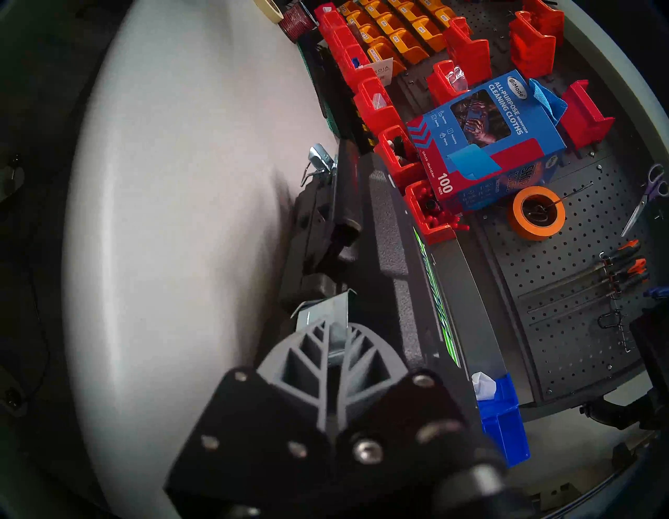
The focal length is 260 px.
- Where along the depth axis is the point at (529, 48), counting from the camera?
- Around 42.7 cm.
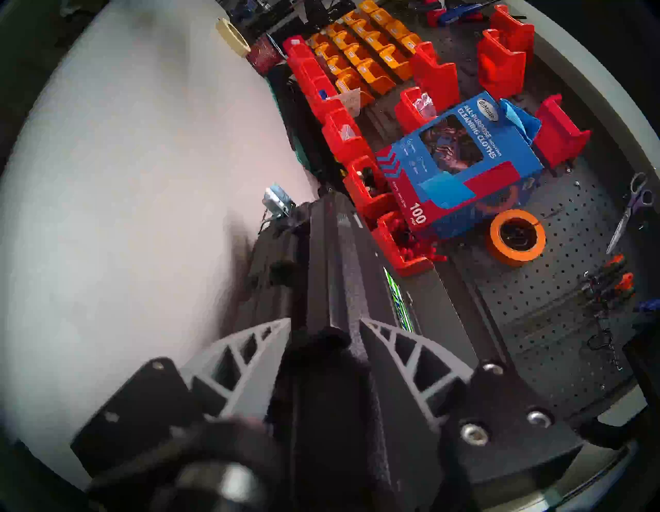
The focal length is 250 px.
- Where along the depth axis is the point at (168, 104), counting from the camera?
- Around 24.6 cm.
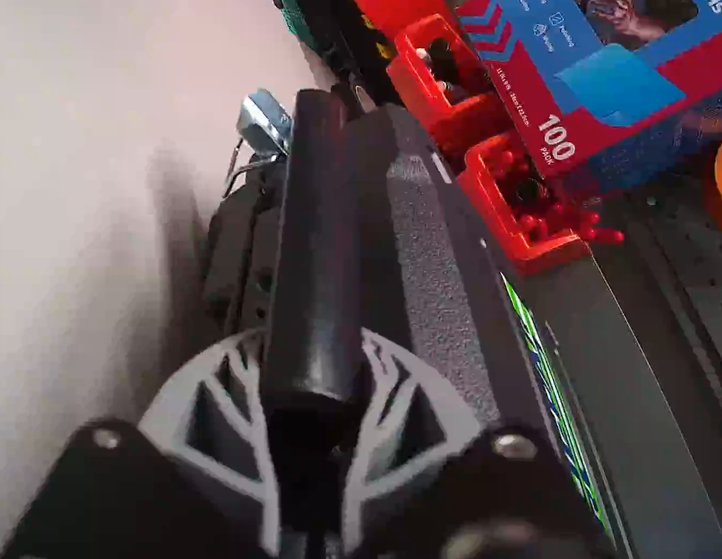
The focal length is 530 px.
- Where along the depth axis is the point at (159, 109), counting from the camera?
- Around 26.2 cm.
